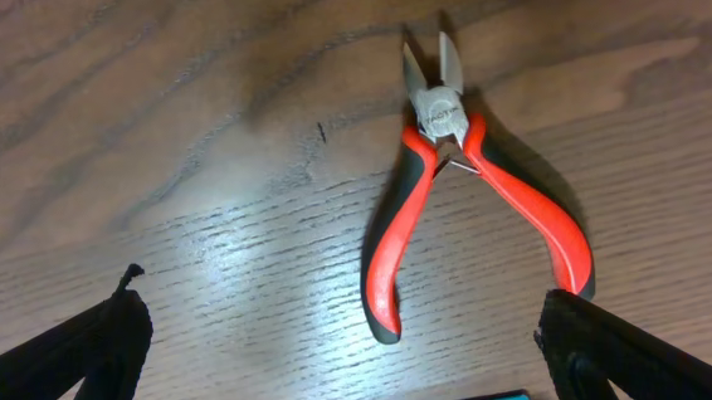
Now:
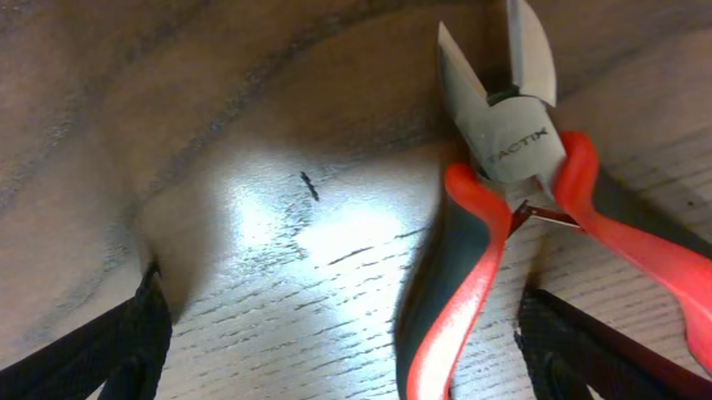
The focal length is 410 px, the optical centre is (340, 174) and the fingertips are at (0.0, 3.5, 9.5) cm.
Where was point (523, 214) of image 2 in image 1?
[446, 160]
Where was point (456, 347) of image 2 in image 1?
[400, 249]
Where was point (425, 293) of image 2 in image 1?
[385, 214]
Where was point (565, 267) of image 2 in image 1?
[475, 210]
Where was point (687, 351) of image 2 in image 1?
[554, 284]
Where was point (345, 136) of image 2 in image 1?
[347, 103]
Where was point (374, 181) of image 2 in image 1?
[361, 135]
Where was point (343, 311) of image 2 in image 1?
[330, 227]
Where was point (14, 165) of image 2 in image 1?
[144, 98]
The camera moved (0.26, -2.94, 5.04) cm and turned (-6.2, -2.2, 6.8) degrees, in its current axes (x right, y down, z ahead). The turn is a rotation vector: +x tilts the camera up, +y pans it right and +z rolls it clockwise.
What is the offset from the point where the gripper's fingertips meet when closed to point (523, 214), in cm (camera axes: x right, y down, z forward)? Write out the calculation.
Same point in image 1: (446, 160)
Lens distortion: small
With the camera's turn undone = (446, 160) rotated by (6.2, 2.2, -6.8) degrees = (459, 101)
Parallax in y = 101 - 214 = -113 px
Pixels from centre = 101 - 174 = -73 px
Depth = (focal length * move down - pixels from centre * move ahead) / parallax = (410 * (-2.94) - (-73) * 5.04) / (-113) = (-1205.4 - (-367.92)) / (-113) = -837.48 / (-113) = 7.4 cm
Right of the camera = (x - centre x) * depth / focal length = (523 - 340) * 7.4 / 410 = 3.3 cm
Down from the camera = (y - centre y) * depth / focal length = (214 - 174) * 7.4 / 410 = 0.7 cm
From the fingertips = (right, down, depth) - fingertips = (3.3, 0.7, 7.4) - (0.0, 3.5, 9.5) = (3.3, -2.8, -2.1) cm
Between the fingers? no
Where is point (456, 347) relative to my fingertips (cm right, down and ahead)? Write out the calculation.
Same point in image 1: (400, 249)
Lens distortion: small
With the camera's turn undone = (400, 249) rotated by (6.2, 2.2, -6.8) degrees = (421, 196)
Parallax in y = 196 - 347 = -151 px
Pixels from centre = 196 - 174 = 22 px
Depth = (focal length * move down - pixels from centre * move ahead) / parallax = (410 * (-2.94) - 22 * 5.04) / (-151) = (-1205.4 - 110.88) / (-151) = -1316.28 / (-151) = 8.7 cm
Right of the camera = (x - centre x) * depth / focal length = (456 - 340) * 8.7 / 410 = 2.5 cm
Down from the camera = (y - centre y) * depth / focal length = (347 - 174) * 8.7 / 410 = 3.7 cm
From the fingertips = (right, down, depth) - fingertips = (2.5, 3.7, 8.7) - (0.0, 3.5, 9.5) = (2.5, 0.2, -0.8) cm
Between the fingers? maybe
